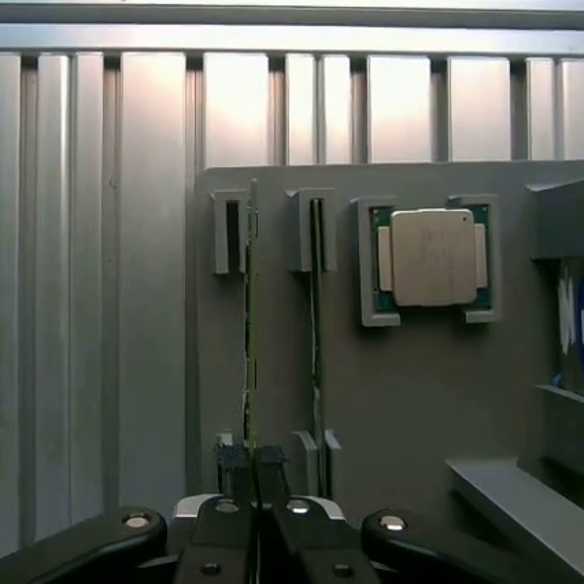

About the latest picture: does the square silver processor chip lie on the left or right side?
Right.

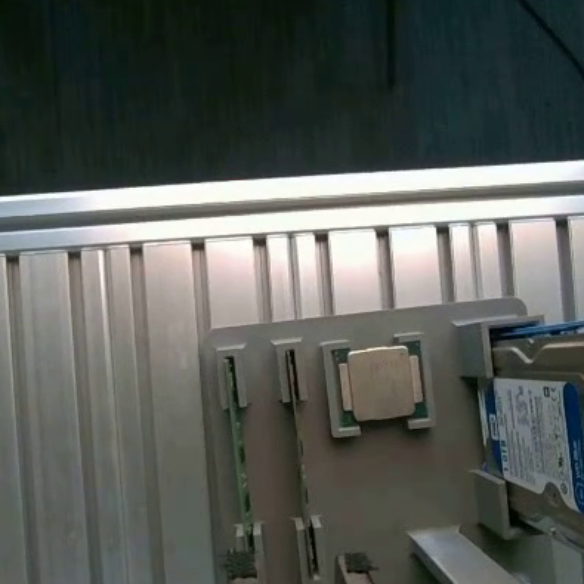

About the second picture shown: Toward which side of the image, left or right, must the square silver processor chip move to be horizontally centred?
Left.

